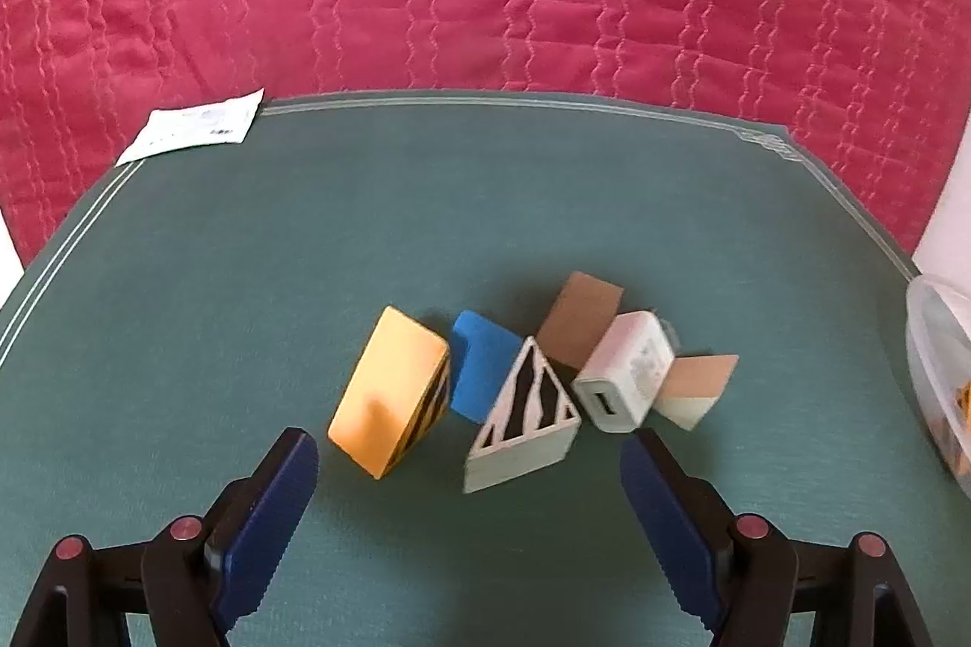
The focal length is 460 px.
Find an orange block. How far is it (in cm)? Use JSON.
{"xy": [388, 388], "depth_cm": 16.3}
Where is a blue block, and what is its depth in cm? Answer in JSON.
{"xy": [485, 366], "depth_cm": 18.0}
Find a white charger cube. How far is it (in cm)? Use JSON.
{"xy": [627, 373], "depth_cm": 16.5}
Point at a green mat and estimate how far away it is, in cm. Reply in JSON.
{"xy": [171, 381], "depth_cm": 18.3}
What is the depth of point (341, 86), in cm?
43.8
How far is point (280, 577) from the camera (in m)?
0.130
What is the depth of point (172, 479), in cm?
14.9
